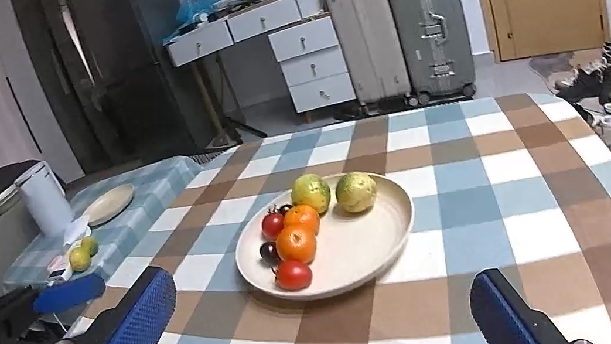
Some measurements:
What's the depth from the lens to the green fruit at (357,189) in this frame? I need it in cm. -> ~39.7cm.
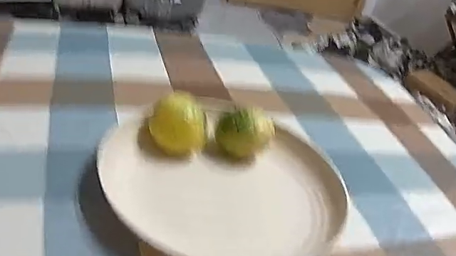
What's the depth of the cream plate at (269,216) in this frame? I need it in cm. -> ~35.2cm.
